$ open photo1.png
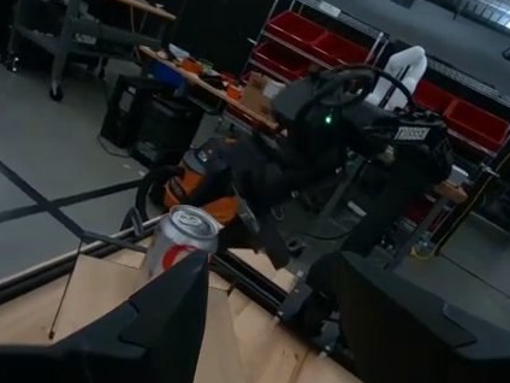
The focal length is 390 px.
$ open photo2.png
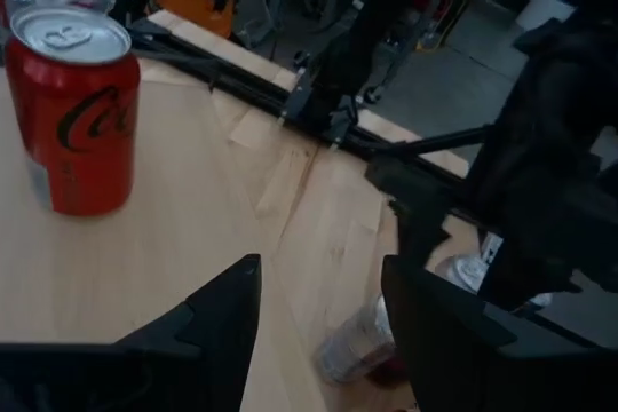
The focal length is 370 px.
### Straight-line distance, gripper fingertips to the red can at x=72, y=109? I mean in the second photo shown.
Roughly 16.3 cm.

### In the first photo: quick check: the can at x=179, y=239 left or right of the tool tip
Left, no doubt.

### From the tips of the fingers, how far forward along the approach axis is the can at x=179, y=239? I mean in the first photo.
24.7 cm ahead.

